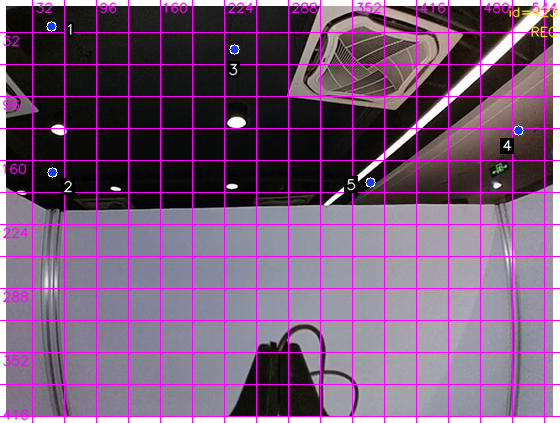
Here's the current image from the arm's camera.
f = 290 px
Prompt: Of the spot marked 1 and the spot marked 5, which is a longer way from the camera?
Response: spot marked 5

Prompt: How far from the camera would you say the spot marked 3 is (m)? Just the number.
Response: 2.45

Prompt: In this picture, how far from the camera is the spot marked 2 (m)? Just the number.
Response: 3.62

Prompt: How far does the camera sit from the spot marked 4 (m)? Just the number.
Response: 2.20

